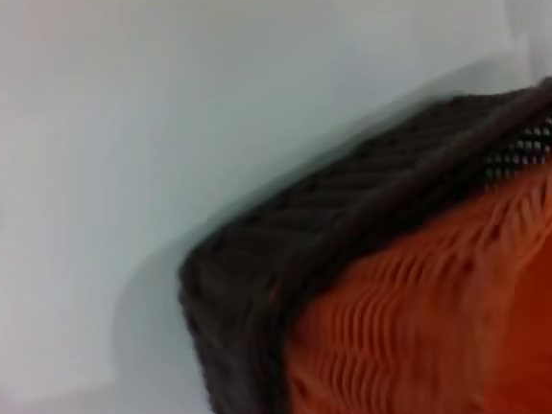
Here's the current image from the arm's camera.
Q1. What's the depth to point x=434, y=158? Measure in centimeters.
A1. 24.5

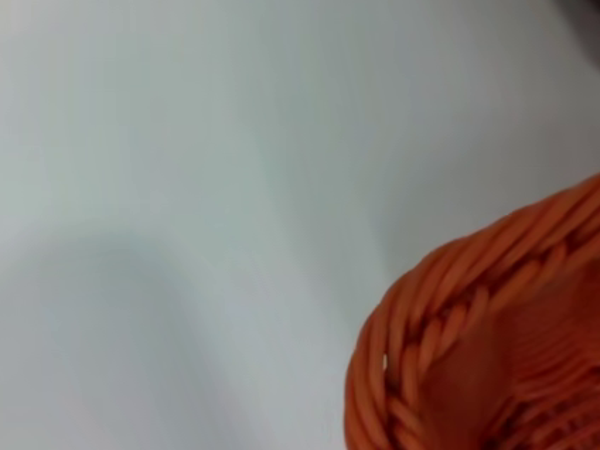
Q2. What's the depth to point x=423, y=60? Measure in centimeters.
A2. 26.9

